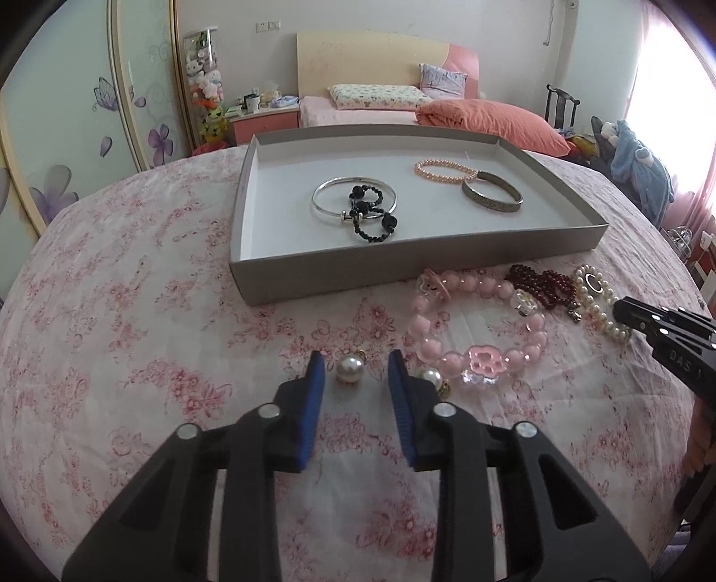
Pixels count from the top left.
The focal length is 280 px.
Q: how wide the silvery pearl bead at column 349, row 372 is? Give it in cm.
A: 1.3 centimetres
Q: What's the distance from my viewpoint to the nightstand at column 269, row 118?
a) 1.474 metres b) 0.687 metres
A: a
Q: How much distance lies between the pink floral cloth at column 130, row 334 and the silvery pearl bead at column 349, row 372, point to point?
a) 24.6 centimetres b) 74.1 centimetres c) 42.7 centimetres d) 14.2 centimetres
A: d
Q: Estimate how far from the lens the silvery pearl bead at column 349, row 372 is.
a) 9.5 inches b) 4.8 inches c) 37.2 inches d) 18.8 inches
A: b
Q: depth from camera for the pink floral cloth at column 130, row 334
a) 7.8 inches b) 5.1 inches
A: b
